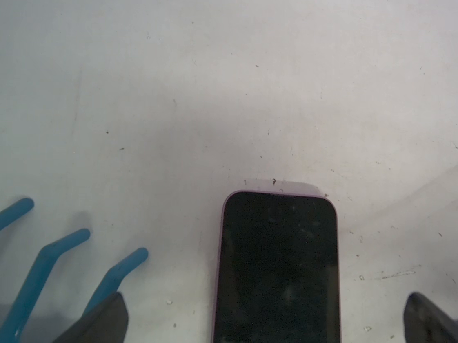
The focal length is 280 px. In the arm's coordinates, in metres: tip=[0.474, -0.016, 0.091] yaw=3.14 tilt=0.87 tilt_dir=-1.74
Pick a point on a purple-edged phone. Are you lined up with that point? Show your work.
Purple-edged phone: pixel (276, 337)
Where the gripper would land, going straight down: (248, 295)
Error right in the picture: about 0.015 m
Error up in the picture: about -0.020 m
Picture right, in the arm's axes = (cos(yaw), sin(yaw)) = (cos(3.14), sin(3.14)) = (-1.000, 0.002)
Picture up, in the arm's axes = (-sin(yaw), cos(yaw)) = (-0.002, -1.000)
Move = error right * picture right + error up * picture up = 0.015 * (-1.000, 0.002) + (-0.020) * (-0.002, -1.000) = (-0.015, 0.020) m
Target = tip + move = (0.474, -0.016) + (-0.015, 0.020) = (0.459, 0.004) m
Distance to move = sqrt((-0.015)^2 + 0.020^2) = 0.025 m
Lined up (within 0.02 m)? 0.025 >= 0.02, so no
